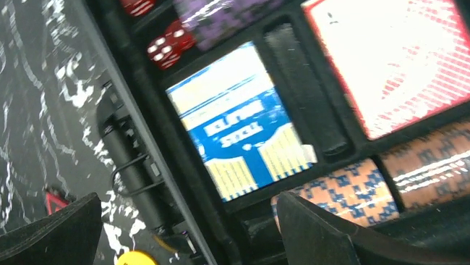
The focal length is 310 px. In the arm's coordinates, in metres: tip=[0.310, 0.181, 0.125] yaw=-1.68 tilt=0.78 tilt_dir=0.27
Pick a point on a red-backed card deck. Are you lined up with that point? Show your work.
Red-backed card deck: pixel (390, 30)
Where the gripper would land if it went straight down: (227, 167)
Offset right in the picture ≈ 0.093 m
Offset up in the picture ≈ 0.084 m
Picture right, in the arm's axes = (cos(yaw), sin(yaw)) = (cos(-1.68), sin(-1.68)) = (-0.109, -0.994)
Picture up, in the arm's axes = (-sin(yaw), cos(yaw)) = (0.994, -0.109)
Move = offset right × picture right + offset up × picture up = 0.093 × (-0.109, -0.994) + 0.084 × (0.994, -0.109) = (0.073, -0.102) m
Target = tip + move = (0.310, 0.181) + (0.073, -0.102) = (0.383, 0.079) m
Distance to move = √(0.073² + (-0.102)²) = 0.125 m
Lined up (within 0.02 m)? 0.125 ≥ 0.02, so no
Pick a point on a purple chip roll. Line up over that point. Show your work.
Purple chip roll: pixel (220, 5)
Where the gripper would land if it went straight down: (227, 167)
Offset right in the picture ≈ -0.002 m
Offset up in the picture ≈ 0.101 m
Picture right, in the arm's axes = (cos(yaw), sin(yaw)) = (cos(-1.68), sin(-1.68)) = (-0.109, -0.994)
Picture up, in the arm's axes = (-sin(yaw), cos(yaw)) = (0.994, -0.109)
Move = offset right × picture right + offset up × picture up = -0.002 × (-0.109, -0.994) + 0.101 × (0.994, -0.109) = (0.101, -0.009) m
Target = tip + move = (0.310, 0.181) + (0.101, -0.009) = (0.411, 0.172) m
Distance to move = √(0.101² + (-0.009)²) = 0.101 m
Already lined up (within 0.02 m)? 0.101 ≥ 0.02, so no
